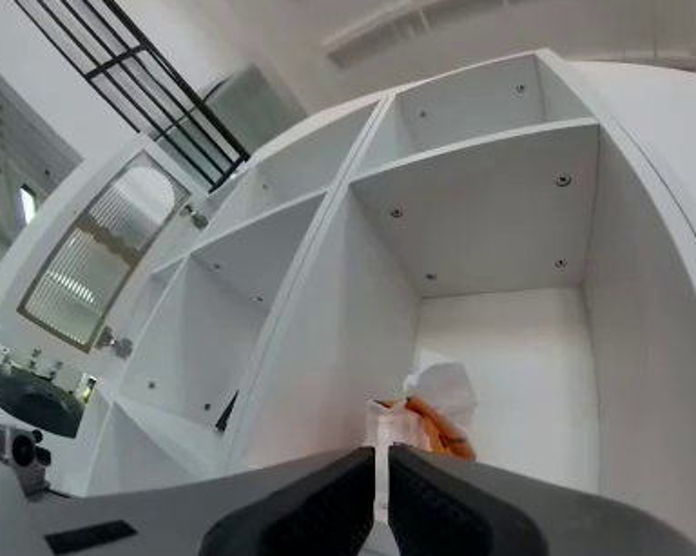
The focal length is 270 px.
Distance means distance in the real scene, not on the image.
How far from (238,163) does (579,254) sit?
3.183m

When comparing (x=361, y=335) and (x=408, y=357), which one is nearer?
(x=361, y=335)

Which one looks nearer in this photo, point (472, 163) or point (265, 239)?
point (472, 163)

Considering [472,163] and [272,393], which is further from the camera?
[472,163]

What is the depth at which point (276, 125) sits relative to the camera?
12.198ft

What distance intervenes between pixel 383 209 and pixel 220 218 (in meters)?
0.464

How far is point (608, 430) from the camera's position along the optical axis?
0.177 metres

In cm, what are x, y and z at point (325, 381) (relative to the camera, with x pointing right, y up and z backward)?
(-2.2, -9.3, -23.8)

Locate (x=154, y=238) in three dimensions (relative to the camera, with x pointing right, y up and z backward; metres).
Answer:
(-0.569, 0.129, -0.741)

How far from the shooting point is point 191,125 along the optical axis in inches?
96.30

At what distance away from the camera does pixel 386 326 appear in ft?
1.128

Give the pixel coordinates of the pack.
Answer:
(434, 415)

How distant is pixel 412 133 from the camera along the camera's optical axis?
1.677 feet

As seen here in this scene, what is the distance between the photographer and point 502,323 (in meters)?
0.351

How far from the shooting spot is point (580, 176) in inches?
8.02

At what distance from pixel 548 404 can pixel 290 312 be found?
315mm

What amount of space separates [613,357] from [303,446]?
30.3 cm

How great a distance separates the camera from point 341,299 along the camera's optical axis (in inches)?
10.83
